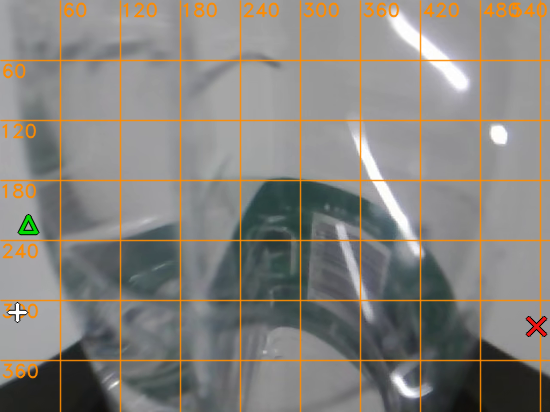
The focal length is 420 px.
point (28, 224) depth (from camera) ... 33.3 cm
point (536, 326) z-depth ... 30.8 cm
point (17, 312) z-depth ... 32.5 cm
